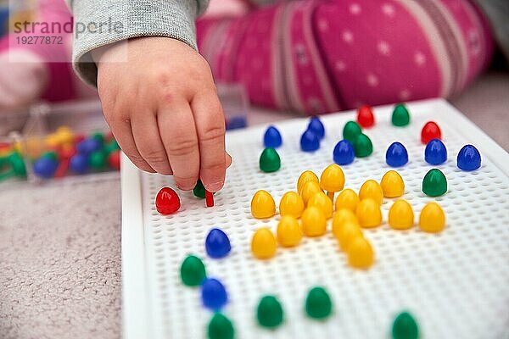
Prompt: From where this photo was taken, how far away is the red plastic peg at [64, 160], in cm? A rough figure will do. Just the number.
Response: 61

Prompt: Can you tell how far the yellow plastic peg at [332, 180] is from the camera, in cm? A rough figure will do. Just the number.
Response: 46

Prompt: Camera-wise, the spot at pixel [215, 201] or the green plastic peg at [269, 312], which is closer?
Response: green plastic peg at [269, 312]

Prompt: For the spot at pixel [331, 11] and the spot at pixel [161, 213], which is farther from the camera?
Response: spot at pixel [331, 11]

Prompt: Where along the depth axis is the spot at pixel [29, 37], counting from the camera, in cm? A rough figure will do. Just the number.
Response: 66

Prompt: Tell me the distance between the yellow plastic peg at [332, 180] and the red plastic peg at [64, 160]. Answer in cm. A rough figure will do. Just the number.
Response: 22

